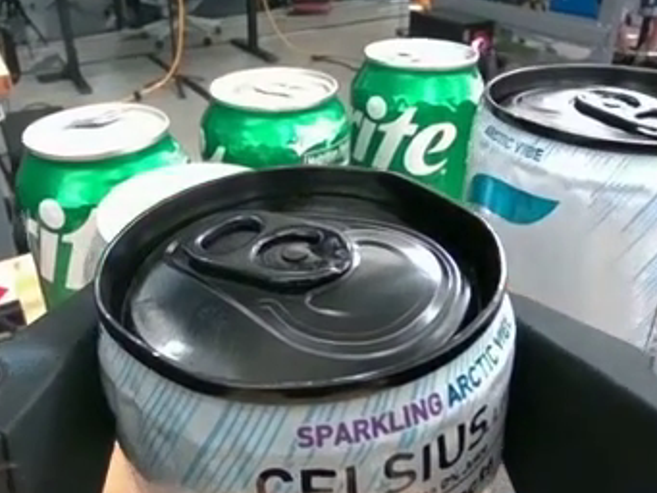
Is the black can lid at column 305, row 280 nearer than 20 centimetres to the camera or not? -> Yes
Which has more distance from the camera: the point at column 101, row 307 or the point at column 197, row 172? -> The point at column 197, row 172, it's more distant.
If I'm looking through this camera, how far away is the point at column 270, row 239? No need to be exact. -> It's about 9 centimetres away.
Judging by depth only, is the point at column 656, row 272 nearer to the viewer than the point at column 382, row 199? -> No
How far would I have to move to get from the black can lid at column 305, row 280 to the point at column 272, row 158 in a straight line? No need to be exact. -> Around 17 centimetres, point to point.
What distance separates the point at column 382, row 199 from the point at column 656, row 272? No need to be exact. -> Somewhere around 6 centimetres.
